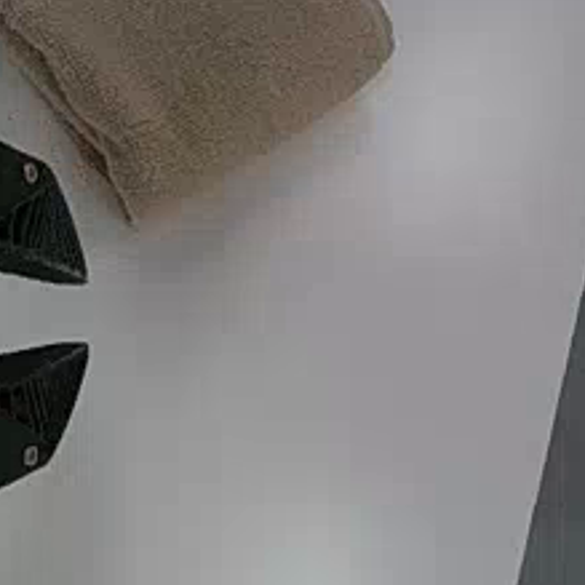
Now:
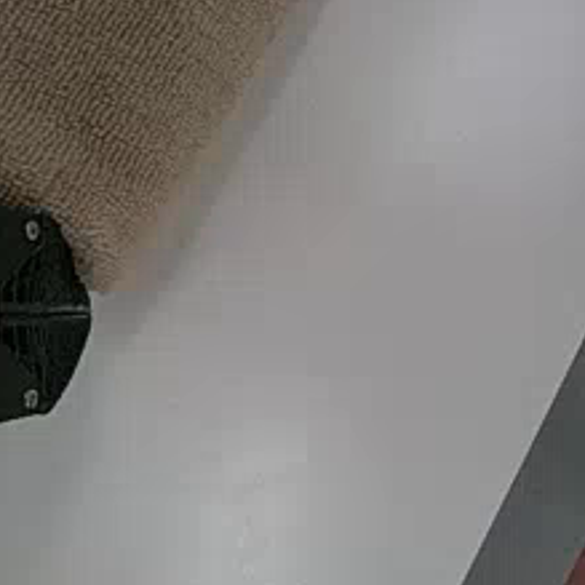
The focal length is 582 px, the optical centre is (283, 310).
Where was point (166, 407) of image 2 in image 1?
[289, 330]
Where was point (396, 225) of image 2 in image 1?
[429, 183]
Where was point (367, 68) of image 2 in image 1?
[388, 74]
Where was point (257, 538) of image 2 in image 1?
[370, 441]
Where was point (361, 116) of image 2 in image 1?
[391, 107]
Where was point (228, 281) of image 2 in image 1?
[319, 231]
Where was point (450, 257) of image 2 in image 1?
[472, 205]
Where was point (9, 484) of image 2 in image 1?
[187, 395]
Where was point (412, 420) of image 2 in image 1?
[470, 337]
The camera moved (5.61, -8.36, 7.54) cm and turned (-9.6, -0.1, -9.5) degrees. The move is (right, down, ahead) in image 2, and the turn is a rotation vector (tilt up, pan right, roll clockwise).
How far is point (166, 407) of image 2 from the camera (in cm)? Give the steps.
In image 1: (289, 330)
Lens distortion: small
Without the rotation = (289, 330) rotated by (9.6, 0.1, 9.5) degrees = (295, 233)
Parallax in y = 233 − 407 = -174 px
Pixels from centre = 233 − 310 = -77 px
Depth = (focal length × move down − pixels from centre × move ahead) ÷ parallax = (582 × (-8.36) − (-77) × 7.54) ÷ (-174) = (-4865.52 − (-580.58)) ÷ (-174) = -4284.94 ÷ (-174) = 24.6 cm
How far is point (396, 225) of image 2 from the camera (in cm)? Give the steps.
In image 1: (429, 183)
Lens distortion: small
Without the rotation = (429, 183) rotated by (9.6, 0.1, 9.5) degrees = (466, 104)
Parallax in y = 104 − 225 = -121 px
Pixels from centre = 104 − 310 = -206 px
Depth = (focal length × move down − pixels from centre × move ahead) ÷ parallax = (582 × (-8.36) − (-206) × 7.54) ÷ (-121) = (-4865.52 − (-1553.24)) ÷ (-121) = -3312.28 ÷ (-121) = 27.4 cm
